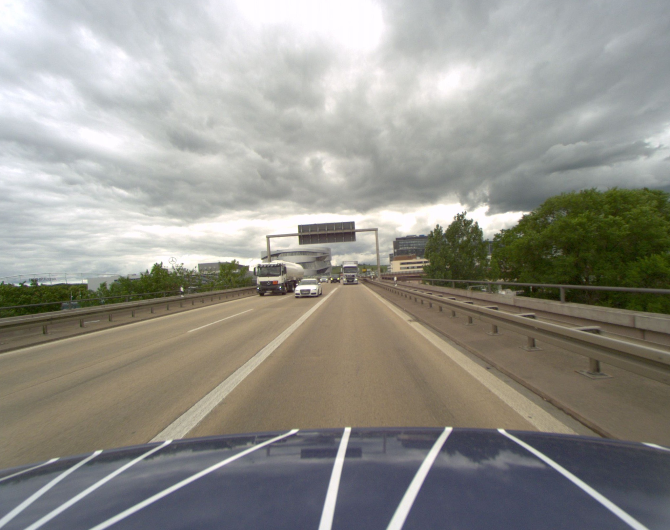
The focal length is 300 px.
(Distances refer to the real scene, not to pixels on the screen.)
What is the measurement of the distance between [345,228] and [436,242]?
12.7 m

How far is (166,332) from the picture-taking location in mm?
10596

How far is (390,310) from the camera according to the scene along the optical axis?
42.7 feet

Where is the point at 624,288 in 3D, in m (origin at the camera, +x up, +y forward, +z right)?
(-2.95, 35.05, 35.85)

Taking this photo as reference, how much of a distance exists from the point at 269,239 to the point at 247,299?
1890 cm

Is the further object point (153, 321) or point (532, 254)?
point (532, 254)

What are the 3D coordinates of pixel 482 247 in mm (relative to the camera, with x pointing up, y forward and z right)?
(2051, 35752, 18162)

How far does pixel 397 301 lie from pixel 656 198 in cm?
4485

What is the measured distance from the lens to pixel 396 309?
13156 millimetres

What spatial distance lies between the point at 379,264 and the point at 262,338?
33.6 m

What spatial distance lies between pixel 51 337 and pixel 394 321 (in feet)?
38.2

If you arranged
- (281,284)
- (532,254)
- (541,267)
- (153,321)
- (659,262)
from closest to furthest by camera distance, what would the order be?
1. (153,321)
2. (281,284)
3. (659,262)
4. (541,267)
5. (532,254)

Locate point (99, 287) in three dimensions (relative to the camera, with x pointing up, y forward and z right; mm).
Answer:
(-2313, 31006, -23436)

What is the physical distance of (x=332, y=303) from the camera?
706 inches

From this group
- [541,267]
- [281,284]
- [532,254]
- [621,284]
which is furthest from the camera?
[532,254]

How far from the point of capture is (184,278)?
3427 centimetres

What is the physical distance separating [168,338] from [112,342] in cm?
169

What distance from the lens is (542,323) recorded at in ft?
19.8

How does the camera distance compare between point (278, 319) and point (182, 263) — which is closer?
point (278, 319)

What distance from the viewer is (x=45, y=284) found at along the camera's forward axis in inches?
1638

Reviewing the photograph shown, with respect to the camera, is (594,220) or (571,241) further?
(571,241)

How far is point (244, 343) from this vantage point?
8.08m

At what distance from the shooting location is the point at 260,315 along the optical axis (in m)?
14.0
